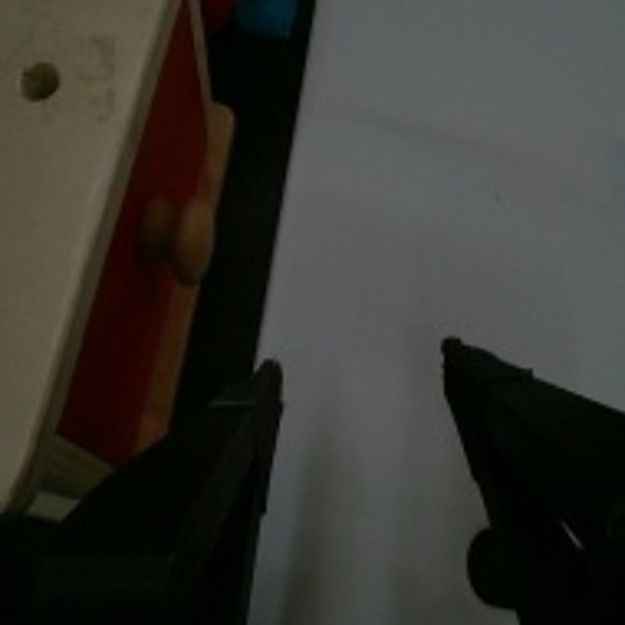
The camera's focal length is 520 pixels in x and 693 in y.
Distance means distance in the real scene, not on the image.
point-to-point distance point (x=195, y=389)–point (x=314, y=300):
58 mm
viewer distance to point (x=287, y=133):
255 mm
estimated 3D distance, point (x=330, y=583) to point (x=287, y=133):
156 mm
